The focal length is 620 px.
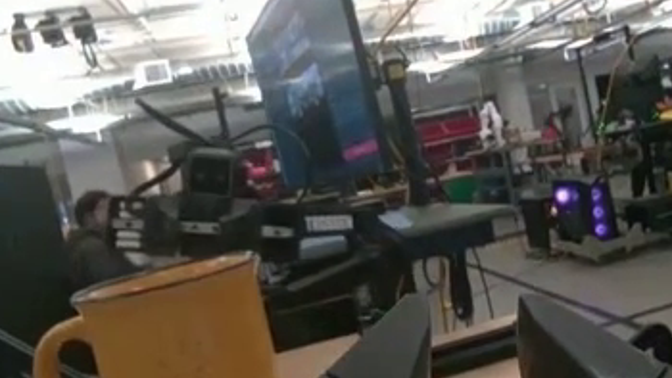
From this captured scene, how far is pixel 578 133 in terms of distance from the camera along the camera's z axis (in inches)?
210.24

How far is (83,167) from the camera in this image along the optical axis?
530.6 centimetres

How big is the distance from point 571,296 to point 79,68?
13.590ft

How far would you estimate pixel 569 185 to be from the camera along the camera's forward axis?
4622mm

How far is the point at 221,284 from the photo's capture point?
361mm

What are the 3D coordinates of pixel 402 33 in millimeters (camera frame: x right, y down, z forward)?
(586, -1335, 5367)

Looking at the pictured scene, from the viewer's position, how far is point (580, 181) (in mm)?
4515

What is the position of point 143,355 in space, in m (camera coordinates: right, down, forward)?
(-0.104, 0.092, 0.353)

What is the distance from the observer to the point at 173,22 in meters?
5.210

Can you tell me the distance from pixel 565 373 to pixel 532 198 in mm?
5185

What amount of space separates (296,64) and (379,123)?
13.82 inches

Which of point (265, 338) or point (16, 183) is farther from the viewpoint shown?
point (16, 183)

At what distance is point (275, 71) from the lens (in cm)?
145.5

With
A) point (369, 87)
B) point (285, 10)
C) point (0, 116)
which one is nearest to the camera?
point (369, 87)

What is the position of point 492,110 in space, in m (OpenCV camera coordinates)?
(1.409, -0.703, 5.464)

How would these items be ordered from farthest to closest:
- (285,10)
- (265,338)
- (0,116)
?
(0,116) → (285,10) → (265,338)

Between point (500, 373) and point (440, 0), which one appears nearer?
point (500, 373)

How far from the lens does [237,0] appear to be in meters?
5.200

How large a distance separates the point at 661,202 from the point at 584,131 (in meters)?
1.165

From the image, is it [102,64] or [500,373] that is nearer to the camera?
[500,373]

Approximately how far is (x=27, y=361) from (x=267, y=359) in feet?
1.572

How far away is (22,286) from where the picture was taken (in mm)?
3688

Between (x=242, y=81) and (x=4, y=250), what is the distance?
228.9 cm
